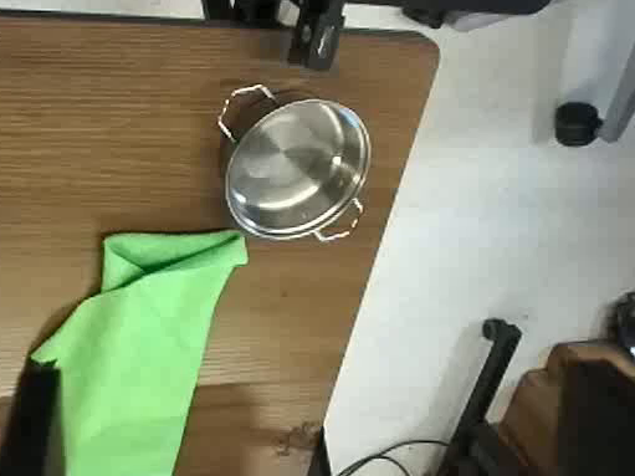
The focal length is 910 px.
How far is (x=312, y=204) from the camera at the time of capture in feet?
1.99

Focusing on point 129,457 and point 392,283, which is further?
point 392,283

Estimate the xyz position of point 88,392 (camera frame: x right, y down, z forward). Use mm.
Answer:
(-154, 104, 599)

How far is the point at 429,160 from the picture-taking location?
4.731 feet

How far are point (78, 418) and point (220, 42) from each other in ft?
0.88

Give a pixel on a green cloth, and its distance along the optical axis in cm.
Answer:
(143, 370), 61.0 cm

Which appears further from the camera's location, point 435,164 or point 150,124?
point 435,164

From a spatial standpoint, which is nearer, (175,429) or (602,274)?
(175,429)

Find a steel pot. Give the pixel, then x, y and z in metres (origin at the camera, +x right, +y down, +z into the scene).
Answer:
[297, 167], at (-0.014, -0.045, 0.598)

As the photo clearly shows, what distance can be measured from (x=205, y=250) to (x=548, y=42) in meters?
0.95

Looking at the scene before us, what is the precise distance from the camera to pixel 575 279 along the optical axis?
1696mm

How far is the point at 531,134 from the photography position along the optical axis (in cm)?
149.0

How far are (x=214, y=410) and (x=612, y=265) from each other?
1.17 m

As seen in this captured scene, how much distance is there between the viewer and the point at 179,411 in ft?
2.13

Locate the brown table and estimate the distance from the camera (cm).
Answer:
(37,73), 51.3 cm

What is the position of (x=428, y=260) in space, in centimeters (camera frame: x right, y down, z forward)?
(17.5, 3.8, 154.5)

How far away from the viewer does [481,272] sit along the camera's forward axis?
160.5 cm

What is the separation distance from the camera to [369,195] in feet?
2.11

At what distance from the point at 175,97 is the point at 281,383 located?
258 millimetres

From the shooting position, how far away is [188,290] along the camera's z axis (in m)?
0.60
